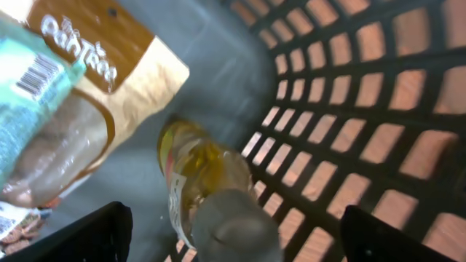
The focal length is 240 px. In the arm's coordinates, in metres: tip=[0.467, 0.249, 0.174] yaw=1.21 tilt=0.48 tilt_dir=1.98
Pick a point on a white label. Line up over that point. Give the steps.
White label: pixel (13, 214)
Going straight down, the gripper lands at: (231, 215)
Gap right in the image ≈ -0.126 m
Gap up in the image ≈ -0.038 m
Image right, in the arm's axes = (cos(yaw), sin(yaw)) = (cos(1.21), sin(1.21)) = (0.353, 0.936)
Image up, in the arm's axes = (-sin(yaw), cos(yaw)) = (-0.936, 0.353)
Move = gap right × image right + gap up × image up = -0.126 × (0.353, 0.936) + (-0.038) × (-0.936, 0.353) = (-0.009, -0.131) m
Goal = tip + move = (0.467, 0.249) + (-0.009, -0.131) = (0.458, 0.118) m
Distance to move = √((-0.009)² + (-0.131)²) = 0.131 m
Lined up already (within 0.02 m)? 0.131 ≥ 0.02, so no
